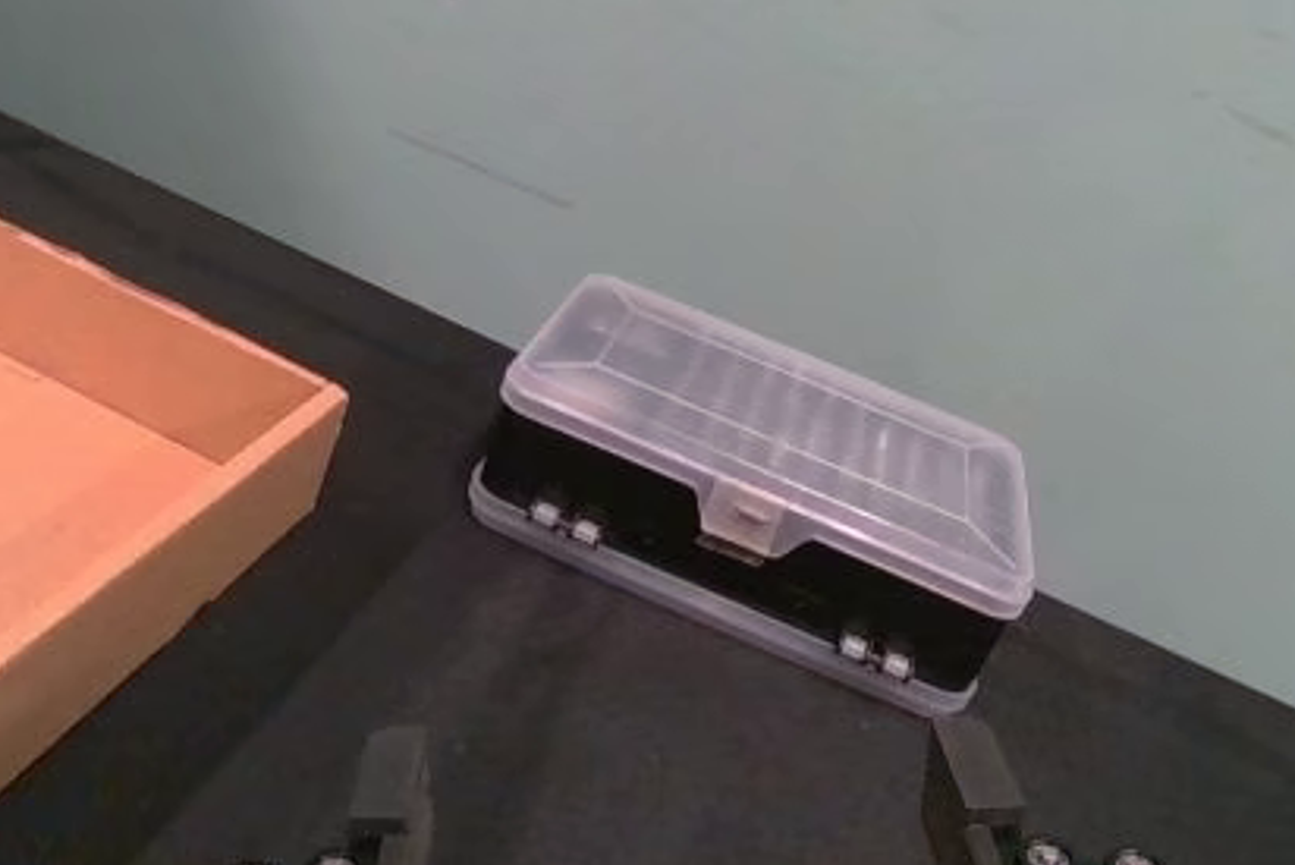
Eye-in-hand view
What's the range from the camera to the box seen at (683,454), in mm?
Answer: It's about 335 mm away.
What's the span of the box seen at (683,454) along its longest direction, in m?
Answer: Looks like 0.15 m.
